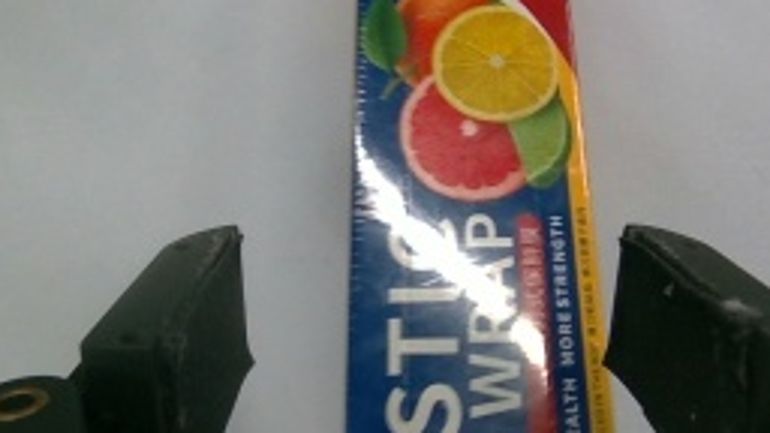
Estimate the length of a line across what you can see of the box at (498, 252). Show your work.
Actual span: about 5.0 cm
Opposite edges: (353, 252), (594, 252)
Span in the image = 594 - 353 = 241 px
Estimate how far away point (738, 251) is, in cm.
18.9
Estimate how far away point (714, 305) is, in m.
0.077
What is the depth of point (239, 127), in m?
0.211
